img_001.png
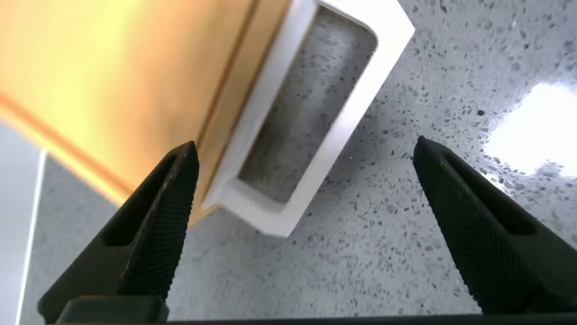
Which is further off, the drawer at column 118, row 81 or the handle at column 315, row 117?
That's the handle.
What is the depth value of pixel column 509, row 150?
Around 0.17m.
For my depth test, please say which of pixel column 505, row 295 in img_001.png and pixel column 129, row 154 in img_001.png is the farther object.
Pixel column 129, row 154 in img_001.png is the farther one.
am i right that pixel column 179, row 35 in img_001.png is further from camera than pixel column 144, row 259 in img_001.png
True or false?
True.
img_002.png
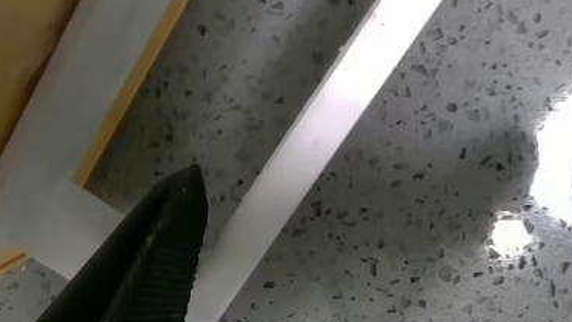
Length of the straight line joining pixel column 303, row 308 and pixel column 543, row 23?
Around 0.11m.
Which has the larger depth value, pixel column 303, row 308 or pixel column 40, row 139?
It would be pixel column 303, row 308.
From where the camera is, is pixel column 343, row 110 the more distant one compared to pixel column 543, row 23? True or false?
False.
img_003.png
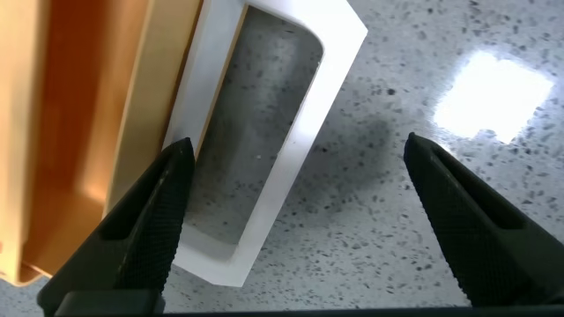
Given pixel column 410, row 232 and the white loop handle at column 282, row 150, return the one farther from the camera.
The farther one is pixel column 410, row 232.
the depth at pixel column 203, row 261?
0.16m, roughly.
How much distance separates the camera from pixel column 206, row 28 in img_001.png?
0.14m, roughly.
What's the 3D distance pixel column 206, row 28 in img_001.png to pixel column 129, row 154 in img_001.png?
It comes to 0.09m.
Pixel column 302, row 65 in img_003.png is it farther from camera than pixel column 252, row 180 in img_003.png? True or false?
False.
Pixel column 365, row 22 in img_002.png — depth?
The camera is 0.11m from pixel column 365, row 22 in img_002.png.
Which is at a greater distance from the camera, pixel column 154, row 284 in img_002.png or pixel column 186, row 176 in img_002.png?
Farther: pixel column 186, row 176 in img_002.png
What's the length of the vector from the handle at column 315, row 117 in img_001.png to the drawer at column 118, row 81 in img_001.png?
That's roughly 0.12m.
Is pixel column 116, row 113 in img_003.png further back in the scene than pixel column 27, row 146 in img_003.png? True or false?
True.
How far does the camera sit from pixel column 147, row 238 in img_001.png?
Somewhere near 0.07m.
